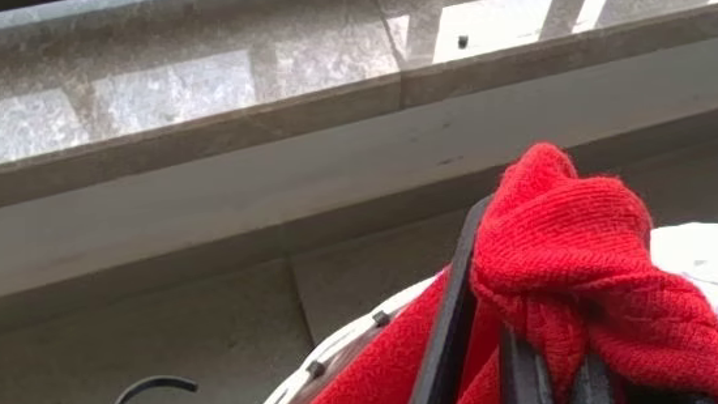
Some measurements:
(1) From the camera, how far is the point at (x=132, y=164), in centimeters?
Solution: That's 52.4 cm.
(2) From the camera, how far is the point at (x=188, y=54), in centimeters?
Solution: That's 54.2 cm.
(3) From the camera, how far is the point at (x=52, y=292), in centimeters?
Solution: That's 67.4 cm.
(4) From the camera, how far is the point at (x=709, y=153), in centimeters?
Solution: That's 81.7 cm.
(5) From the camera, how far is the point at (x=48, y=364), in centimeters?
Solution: That's 74.0 cm.
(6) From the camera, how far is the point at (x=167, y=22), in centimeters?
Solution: That's 54.7 cm.
